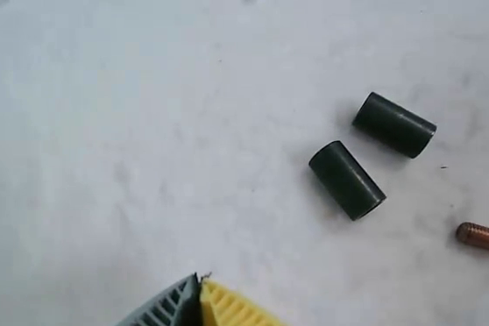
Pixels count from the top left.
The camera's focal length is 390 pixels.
A grasp on the sleeves located at (x=346, y=180) requires a jaw opening of about 1.8 cm.
In real life, the sleeves located at (x=346, y=180) is about 3.6 cm long.
From the lens, the sleeves located at (x=346, y=180) is about 18.1 cm away.
